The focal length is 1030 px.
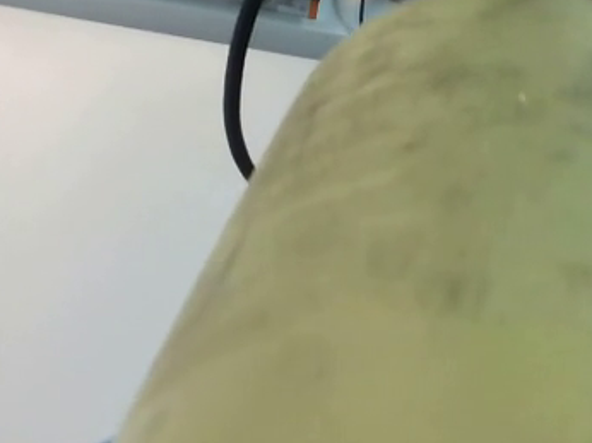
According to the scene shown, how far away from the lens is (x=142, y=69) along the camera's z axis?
949mm

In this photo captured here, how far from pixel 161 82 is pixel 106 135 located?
119 mm

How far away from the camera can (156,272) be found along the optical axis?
66.9 centimetres

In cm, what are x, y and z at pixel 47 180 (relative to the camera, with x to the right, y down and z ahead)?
(-17.8, -2.9, 75.4)

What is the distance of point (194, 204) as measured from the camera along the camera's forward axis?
74.9cm

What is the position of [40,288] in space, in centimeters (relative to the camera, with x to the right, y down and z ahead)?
(-15.5, 4.1, 64.0)

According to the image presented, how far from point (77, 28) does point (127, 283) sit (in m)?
0.437

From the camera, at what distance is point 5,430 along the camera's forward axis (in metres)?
0.530

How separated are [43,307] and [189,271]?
98mm

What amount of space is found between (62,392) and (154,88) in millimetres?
412

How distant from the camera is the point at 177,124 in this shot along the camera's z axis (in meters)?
0.859

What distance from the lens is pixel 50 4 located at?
3.911 feet

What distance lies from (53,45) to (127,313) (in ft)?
1.393

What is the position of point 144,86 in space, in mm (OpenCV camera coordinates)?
(-132, -119, 915)

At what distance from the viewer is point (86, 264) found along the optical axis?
2.191 feet

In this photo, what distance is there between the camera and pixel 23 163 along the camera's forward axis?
2.535 feet

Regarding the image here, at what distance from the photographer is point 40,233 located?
694 millimetres
